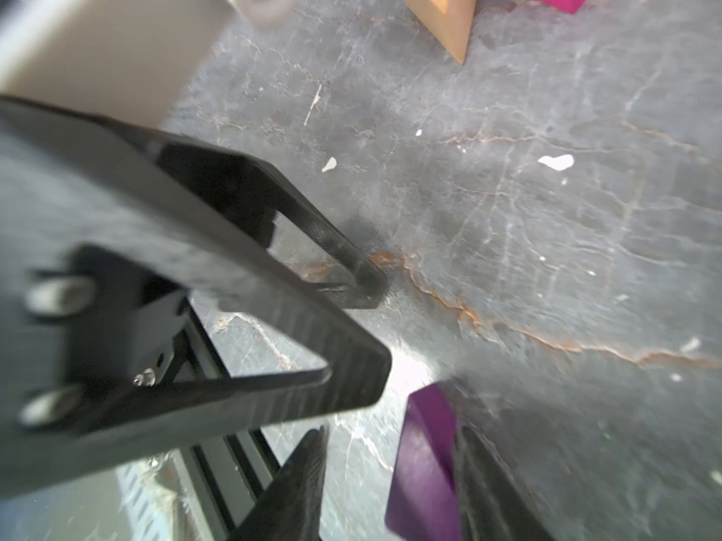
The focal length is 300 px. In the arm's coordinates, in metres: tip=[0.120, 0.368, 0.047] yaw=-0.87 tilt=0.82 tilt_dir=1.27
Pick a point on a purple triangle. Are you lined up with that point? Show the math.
Purple triangle: at (426, 468)
Spot straight below the gripper: (403, 434)
Gap right in the image ~ 0.009 m
Gap up in the image ~ -0.008 m
Image right, in the arm's axes = (cos(yaw), sin(yaw)) = (cos(-0.87), sin(-0.87)) = (0.645, -0.764)
Image up, in the arm's axes = (-sin(yaw), cos(yaw)) = (0.764, 0.645)
Move = gap right * image right + gap up * image up = 0.009 * (0.645, -0.764) + (-0.008) * (0.764, 0.645) = (0.000, -0.012) m
Target = tip + move = (0.120, 0.368) + (0.000, -0.012) = (0.120, 0.356) m
Distance to move = sqrt(0.000**2 + (-0.012)**2) = 0.012 m
Lined up (within 0.02 m)? 0.012 < 0.02, so yes
